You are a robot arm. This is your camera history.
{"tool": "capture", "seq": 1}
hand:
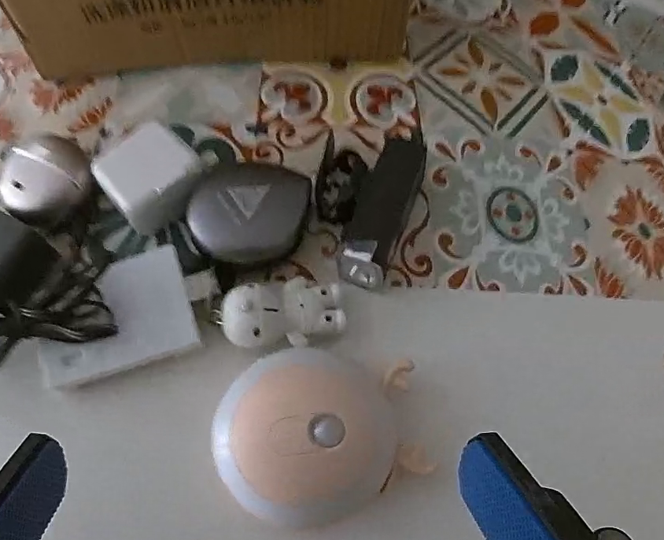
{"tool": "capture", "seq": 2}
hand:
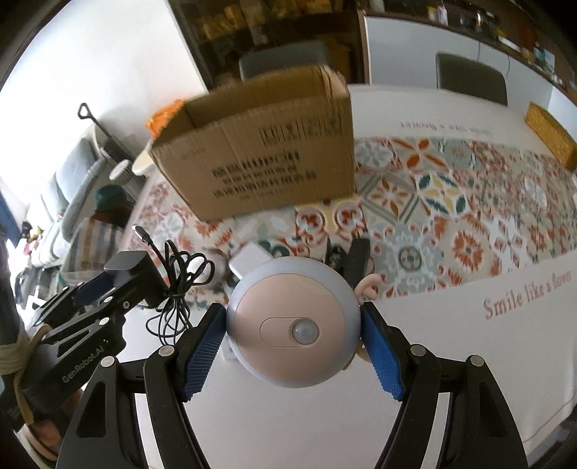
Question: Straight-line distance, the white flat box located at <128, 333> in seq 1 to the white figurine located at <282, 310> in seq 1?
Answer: approximately 0.068 m

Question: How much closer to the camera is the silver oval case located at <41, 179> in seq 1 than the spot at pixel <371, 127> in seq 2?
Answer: 0.167 m

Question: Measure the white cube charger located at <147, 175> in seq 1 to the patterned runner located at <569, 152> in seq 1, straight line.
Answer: approximately 0.236 m

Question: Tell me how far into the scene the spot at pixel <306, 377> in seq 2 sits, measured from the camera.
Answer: approximately 0.091 m

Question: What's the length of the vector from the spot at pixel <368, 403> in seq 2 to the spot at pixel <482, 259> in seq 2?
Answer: approximately 0.227 m

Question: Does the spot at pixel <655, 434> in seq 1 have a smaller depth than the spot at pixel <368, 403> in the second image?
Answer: no

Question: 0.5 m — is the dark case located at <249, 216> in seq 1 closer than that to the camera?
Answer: yes

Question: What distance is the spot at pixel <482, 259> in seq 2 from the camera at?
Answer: approximately 0.213 m

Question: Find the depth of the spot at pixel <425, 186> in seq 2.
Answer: approximately 0.285 m

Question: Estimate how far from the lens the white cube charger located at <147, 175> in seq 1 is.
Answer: approximately 0.210 m

